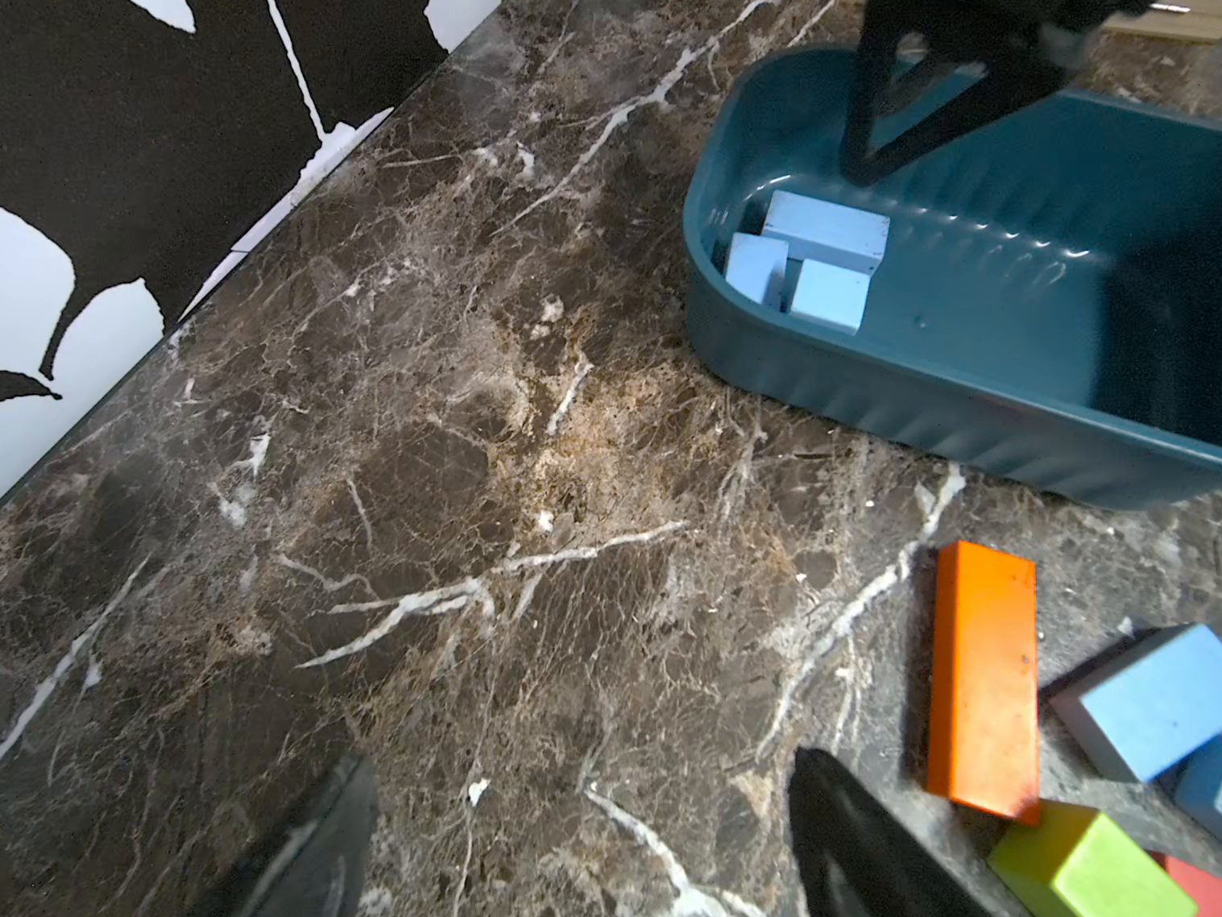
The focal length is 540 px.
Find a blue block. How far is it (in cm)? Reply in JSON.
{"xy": [1174, 693], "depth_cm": 19.4}
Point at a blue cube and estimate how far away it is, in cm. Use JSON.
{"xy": [830, 233], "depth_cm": 27.5}
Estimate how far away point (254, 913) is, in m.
0.06
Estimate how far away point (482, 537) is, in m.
0.24
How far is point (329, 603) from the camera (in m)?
0.23
